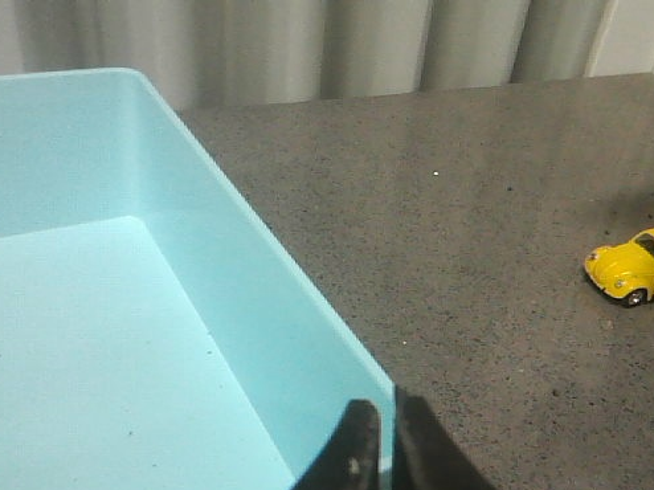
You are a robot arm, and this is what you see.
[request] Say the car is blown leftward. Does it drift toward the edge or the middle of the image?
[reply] the middle
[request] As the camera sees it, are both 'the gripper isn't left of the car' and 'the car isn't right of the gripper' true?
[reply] no
